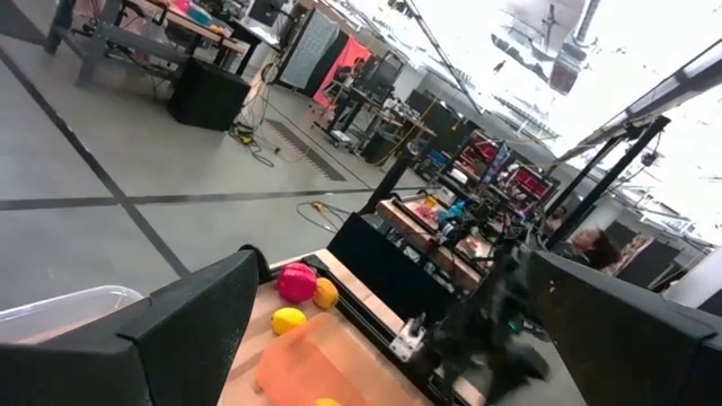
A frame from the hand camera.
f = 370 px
Looking at this photo, would you say the point at <601, 71> is nearer to the camera than the point at <358, 340>?
=> No
Give the depth of the point at <535, 37> relative to the camera. (Unit: feet) Round it.
=> 15 feet
what is distance of the point at <579, 52> to the camera
(Unit: feet) Round it.
=> 13 feet
Which one's nearer, the point at <680, 140> or the point at <587, 325>?
=> The point at <587, 325>
Estimate the camera's range to the point at <561, 104>. (Unit: feet) Round it.
=> 15 feet
